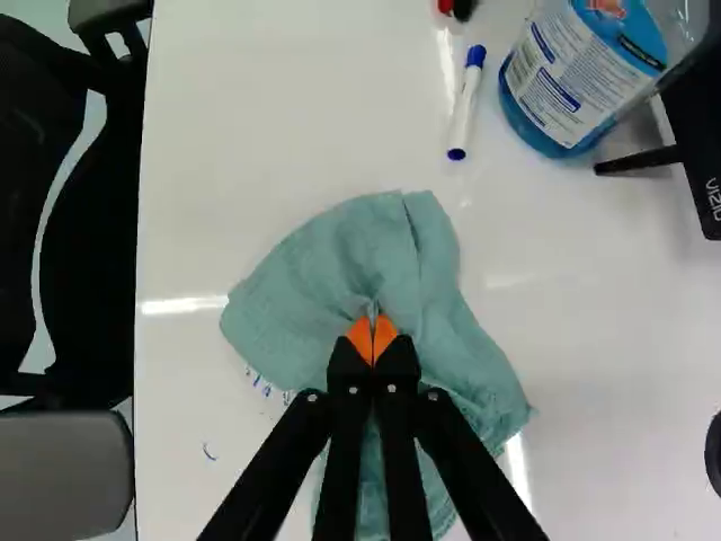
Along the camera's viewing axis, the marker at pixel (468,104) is 24.7 cm out.
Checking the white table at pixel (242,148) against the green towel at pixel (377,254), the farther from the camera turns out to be the white table.
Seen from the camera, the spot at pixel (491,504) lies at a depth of 8.3 cm.
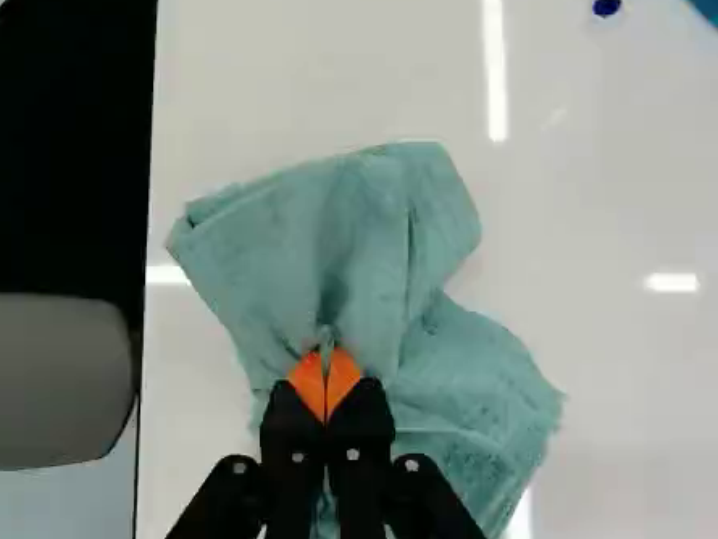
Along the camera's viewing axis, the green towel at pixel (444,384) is 19.5 cm out.
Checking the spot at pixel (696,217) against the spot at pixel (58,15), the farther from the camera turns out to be the spot at pixel (58,15).
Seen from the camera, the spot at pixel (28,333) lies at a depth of 20.2 cm.
